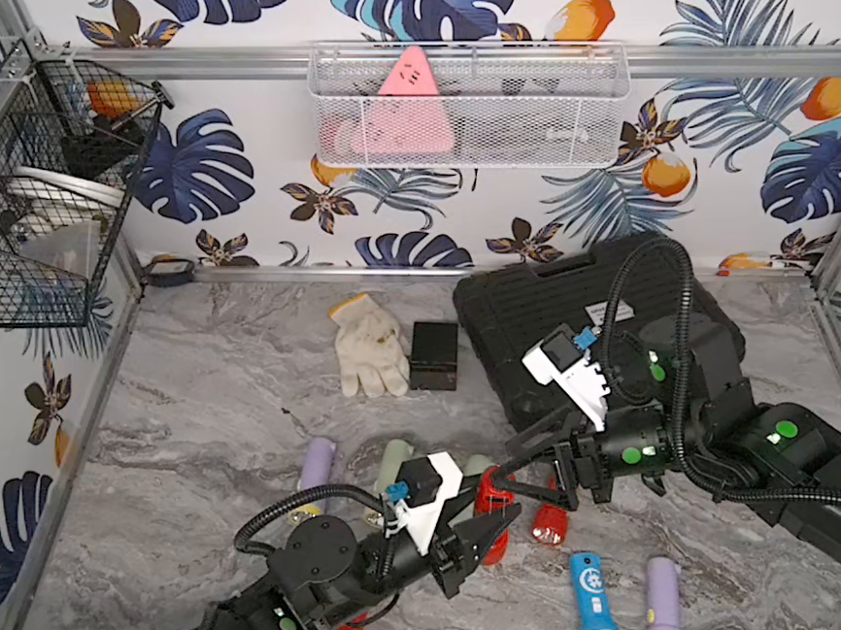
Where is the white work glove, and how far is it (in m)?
(373, 352), 1.124 m
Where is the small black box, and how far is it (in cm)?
(433, 345), 109.9 cm
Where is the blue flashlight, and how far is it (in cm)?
(596, 618), 84.9 cm
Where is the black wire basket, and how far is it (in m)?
(16, 219), 0.860 m
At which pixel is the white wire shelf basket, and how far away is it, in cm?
(412, 104), 93.9 cm
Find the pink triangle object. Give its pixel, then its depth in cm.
(394, 124), 89.7 cm
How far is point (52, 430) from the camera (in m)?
1.041
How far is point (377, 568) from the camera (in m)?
0.640
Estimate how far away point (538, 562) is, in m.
0.922
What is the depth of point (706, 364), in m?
0.553
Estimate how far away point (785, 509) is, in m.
0.520
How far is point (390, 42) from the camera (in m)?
0.952
